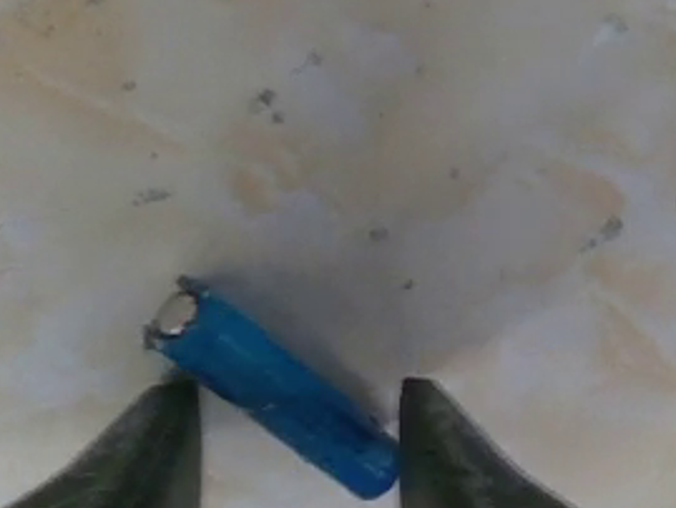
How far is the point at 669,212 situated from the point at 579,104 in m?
0.024

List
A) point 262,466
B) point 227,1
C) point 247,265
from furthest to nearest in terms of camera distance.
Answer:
point 262,466, point 247,265, point 227,1

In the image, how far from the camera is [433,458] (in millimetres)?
116

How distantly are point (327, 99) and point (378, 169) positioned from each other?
0.012m

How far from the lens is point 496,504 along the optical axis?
0.099 meters

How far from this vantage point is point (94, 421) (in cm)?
14.9

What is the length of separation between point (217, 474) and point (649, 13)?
87mm

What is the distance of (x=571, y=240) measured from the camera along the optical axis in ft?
0.483

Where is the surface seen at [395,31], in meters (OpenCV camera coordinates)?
(0.007, -0.025, 0.124)

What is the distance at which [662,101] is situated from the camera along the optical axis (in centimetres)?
13.7

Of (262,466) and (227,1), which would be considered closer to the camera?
(227,1)

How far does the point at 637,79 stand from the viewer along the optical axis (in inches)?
5.30

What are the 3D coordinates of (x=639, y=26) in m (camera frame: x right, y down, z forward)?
(0.036, -0.027, 0.130)

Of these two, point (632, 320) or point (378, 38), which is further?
point (632, 320)

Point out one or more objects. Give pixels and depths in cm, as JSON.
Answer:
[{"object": "small blue battery", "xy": [260, 373], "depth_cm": 14.4}]

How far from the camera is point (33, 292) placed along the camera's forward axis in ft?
0.441

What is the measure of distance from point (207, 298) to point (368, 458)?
1.39 inches

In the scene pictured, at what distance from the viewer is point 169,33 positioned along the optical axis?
4.67 inches
